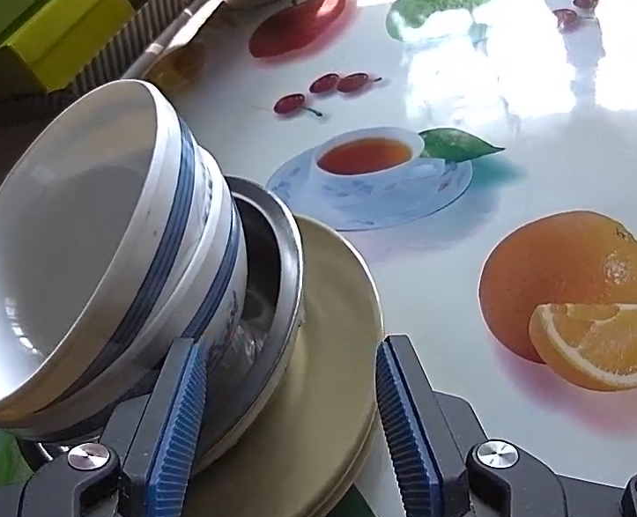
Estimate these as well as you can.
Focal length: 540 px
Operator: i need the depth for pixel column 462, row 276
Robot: Looks like 20.4 cm.
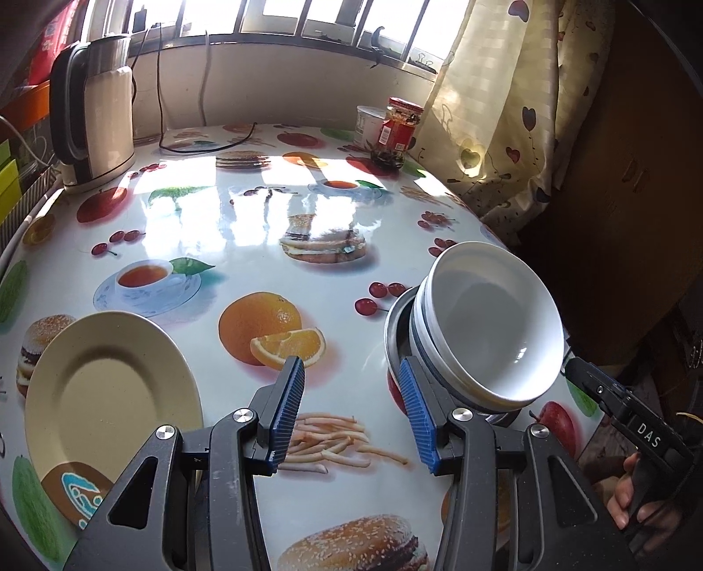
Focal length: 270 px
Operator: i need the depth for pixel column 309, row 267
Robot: Looks like 24.6 cm.
